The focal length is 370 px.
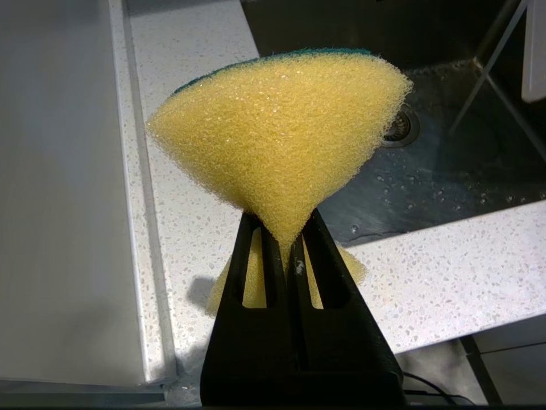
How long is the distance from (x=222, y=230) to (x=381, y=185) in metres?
0.37

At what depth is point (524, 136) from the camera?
680 millimetres

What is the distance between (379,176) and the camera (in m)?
0.66

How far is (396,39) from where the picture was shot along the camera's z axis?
2.281 feet

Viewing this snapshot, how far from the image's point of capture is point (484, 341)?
96.4 centimetres

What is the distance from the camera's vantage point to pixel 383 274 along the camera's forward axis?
34.0cm

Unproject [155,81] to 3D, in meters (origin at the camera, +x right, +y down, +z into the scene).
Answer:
(-0.142, -0.149, 0.437)

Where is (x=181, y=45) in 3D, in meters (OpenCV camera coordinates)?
(-0.119, -0.207, 0.471)

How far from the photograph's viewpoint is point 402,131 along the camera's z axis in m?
0.70

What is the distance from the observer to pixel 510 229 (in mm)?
366

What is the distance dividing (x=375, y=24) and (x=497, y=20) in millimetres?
213

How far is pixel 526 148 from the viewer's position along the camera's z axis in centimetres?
66.7

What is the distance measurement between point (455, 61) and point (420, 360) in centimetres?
77.8

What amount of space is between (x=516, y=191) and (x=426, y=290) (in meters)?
0.41

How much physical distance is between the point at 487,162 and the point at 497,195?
0.07 m

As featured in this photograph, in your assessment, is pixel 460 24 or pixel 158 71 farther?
pixel 460 24

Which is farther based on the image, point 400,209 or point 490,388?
point 490,388

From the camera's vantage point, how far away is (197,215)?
0.38 metres

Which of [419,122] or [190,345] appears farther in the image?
[419,122]

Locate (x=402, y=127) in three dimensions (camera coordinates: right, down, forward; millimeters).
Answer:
(242, -145, 708)

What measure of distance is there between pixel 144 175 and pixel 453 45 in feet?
2.24

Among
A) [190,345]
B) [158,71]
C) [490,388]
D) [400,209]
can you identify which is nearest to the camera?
[190,345]

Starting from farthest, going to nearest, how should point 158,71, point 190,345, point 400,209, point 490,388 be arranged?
point 490,388
point 400,209
point 158,71
point 190,345
